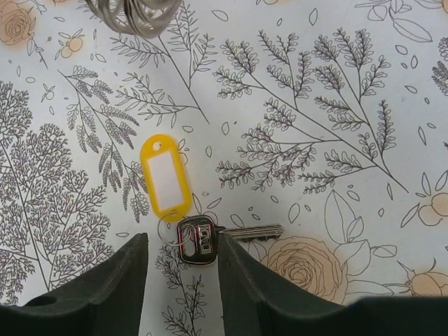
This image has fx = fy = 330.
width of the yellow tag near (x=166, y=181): 2.2 centimeters.
